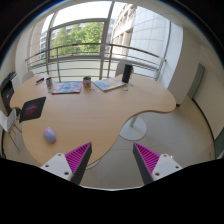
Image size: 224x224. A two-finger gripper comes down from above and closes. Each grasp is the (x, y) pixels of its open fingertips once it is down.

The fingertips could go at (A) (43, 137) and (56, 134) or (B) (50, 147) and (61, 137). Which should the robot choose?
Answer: A

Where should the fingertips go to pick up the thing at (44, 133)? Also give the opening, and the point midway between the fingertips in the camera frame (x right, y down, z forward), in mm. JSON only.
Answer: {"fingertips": [[44, 140], [55, 131]], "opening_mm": 88, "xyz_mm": [-340, 132, 373]}

